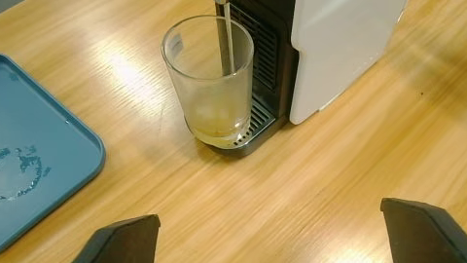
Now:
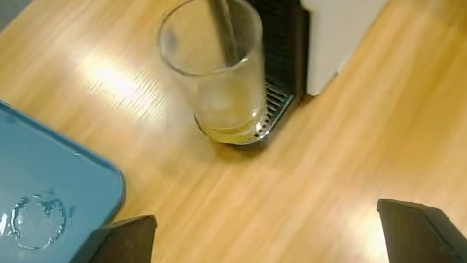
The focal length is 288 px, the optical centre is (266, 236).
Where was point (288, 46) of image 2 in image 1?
[277, 75]
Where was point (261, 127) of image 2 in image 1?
[241, 137]
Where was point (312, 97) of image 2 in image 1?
[294, 125]
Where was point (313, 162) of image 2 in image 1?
[282, 179]
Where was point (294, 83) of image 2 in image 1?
[278, 108]
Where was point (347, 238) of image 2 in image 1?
[296, 250]
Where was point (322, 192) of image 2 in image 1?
[283, 206]
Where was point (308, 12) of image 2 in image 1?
[298, 52]
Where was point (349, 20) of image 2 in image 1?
[335, 69]
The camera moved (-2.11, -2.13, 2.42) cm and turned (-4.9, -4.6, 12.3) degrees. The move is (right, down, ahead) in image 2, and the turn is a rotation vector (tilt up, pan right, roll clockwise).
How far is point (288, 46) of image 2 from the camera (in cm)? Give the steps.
In image 1: (277, 75)
Lens distortion: small
With the camera's turn undone = (277, 75) rotated by (4.9, 4.6, -12.3) degrees = (262, 40)
Disparity in x = 262 − 288 = -26 px
Pixels from centre = 262 − 266 = -4 px
Depth = (focal length × move right − pixels from centre × move ahead) / disparity = (288 × (-2.11) − (-4) × 2.42) / (-26) = (-607.68 − (-9.68)) / (-26) = -598 / (-26) = 23.0 cm
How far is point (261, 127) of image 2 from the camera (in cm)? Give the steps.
In image 1: (241, 137)
Lens distortion: small
With the camera's turn undone = (241, 137) rotated by (4.9, 4.6, -12.3) degrees = (240, 115)
Disparity in x = 240 − 261 = -21 px
Pixels from centre = 240 − 266 = -26 px
Depth = (focal length × move right − pixels from centre × move ahead) / disparity = (288 × (-2.11) − (-26) × 2.42) / (-21) = (-607.68 − (-62.92)) / (-21) = -544.76 / (-21) = 25.9 cm
